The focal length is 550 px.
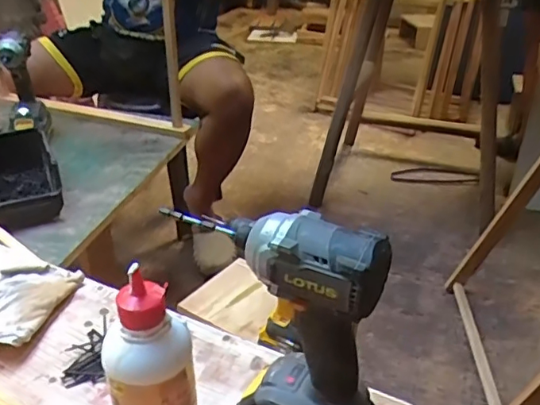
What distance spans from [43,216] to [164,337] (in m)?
0.702

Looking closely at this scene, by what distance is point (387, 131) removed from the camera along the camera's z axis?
8.808ft

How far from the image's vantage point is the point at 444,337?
145.6cm

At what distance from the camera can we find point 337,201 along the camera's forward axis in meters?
2.103

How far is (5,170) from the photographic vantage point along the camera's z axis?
114.1cm

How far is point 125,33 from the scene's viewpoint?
63.95 inches

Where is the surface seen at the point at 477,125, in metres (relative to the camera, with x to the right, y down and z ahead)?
(0.989, -0.365, 2.600)

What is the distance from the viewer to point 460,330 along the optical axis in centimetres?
148.0

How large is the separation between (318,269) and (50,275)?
0.471 metres

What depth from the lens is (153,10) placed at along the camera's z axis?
5.135ft

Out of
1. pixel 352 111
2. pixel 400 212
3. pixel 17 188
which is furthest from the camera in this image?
pixel 352 111

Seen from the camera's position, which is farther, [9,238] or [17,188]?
[17,188]

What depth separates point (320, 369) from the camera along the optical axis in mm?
430

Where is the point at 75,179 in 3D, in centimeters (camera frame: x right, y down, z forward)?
(-40.3, -4.7, 115.0)

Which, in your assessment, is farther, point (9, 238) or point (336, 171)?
point (336, 171)

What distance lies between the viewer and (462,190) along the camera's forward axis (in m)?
2.298

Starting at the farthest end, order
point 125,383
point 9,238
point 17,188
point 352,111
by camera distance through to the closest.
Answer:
1. point 352,111
2. point 17,188
3. point 9,238
4. point 125,383

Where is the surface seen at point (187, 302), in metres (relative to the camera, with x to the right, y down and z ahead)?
(-0.163, 0.196, 1.084)

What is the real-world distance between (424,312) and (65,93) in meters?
1.299

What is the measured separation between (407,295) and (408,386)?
0.361 m

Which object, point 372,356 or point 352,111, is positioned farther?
point 352,111

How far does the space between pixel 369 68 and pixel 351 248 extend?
6.265ft

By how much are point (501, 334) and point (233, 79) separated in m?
1.003
